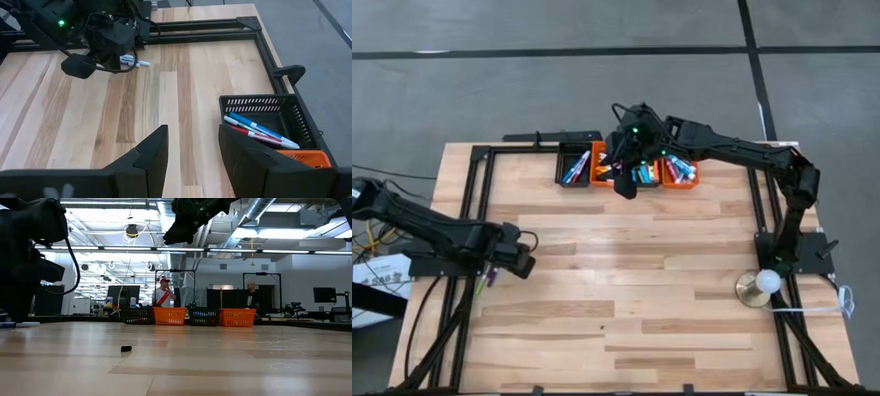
To reach the black bin at [291, 112], the hand has to go right.
In the gripper's forward direction, the gap from the tips to the black bin at [291, 112] measures 0.229 meters.
